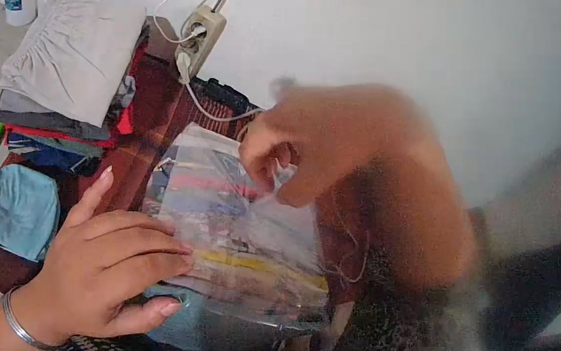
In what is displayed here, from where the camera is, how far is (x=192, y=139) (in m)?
0.29

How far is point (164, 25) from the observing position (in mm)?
575

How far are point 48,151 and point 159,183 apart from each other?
10.94 inches

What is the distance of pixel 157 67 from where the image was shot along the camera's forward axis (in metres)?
0.63

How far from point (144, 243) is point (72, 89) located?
27.8 cm

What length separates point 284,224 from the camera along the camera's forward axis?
0.958 ft

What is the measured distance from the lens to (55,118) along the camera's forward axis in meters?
0.32

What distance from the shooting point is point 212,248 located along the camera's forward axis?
0.23m

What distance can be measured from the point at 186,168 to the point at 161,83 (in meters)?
0.45

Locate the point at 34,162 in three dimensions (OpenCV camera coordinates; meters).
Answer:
(-0.391, -0.022, 0.370)

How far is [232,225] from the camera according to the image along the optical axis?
0.845 ft

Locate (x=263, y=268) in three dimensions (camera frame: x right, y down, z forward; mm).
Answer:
(-12, 77, 245)

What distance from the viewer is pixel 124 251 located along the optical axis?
0.552 feet

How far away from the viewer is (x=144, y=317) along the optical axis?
0.17m

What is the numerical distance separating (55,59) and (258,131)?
12.44 inches

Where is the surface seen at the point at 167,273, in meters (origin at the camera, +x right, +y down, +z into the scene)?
(-0.071, 0.064, 0.180)
